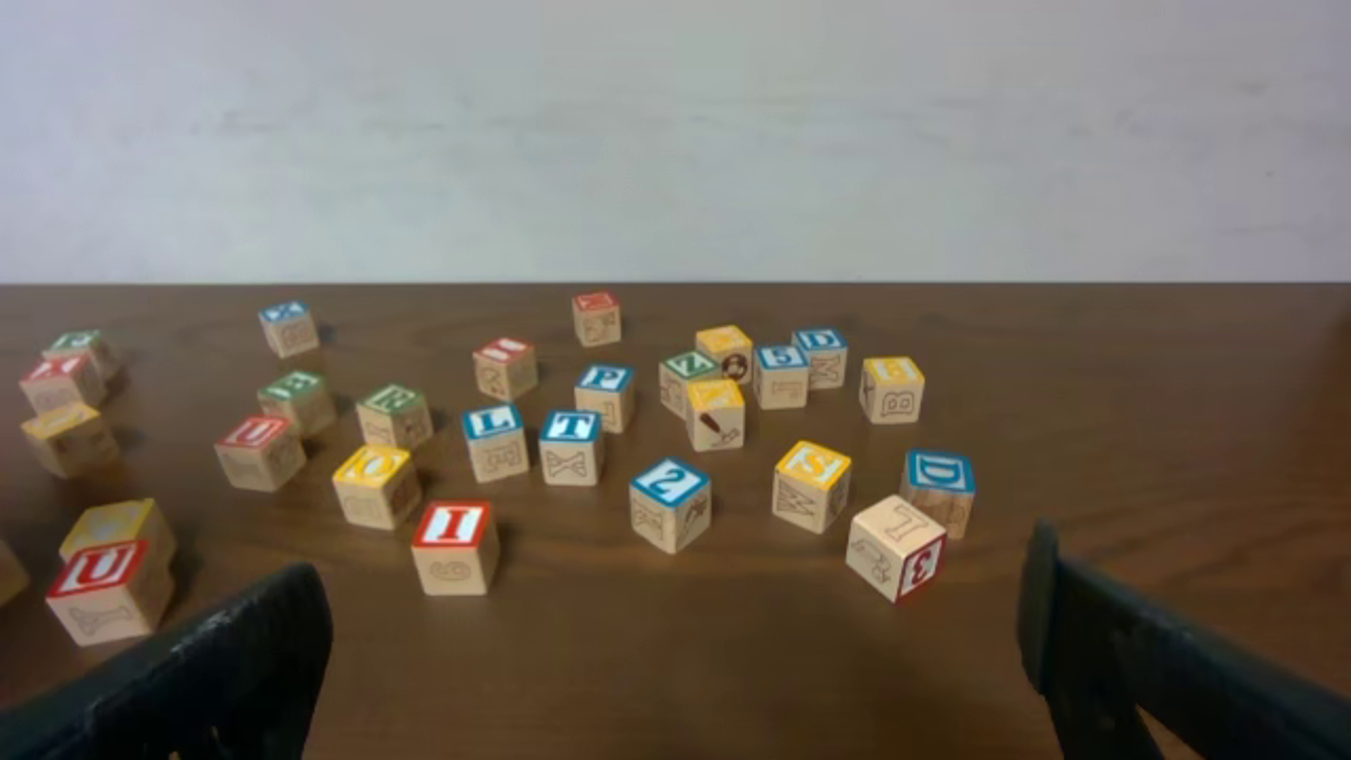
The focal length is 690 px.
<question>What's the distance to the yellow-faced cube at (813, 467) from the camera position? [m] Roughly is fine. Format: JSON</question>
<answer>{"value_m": 0.34}</answer>
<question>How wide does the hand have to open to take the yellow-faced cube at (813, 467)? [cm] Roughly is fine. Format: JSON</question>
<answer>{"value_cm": 4}</answer>
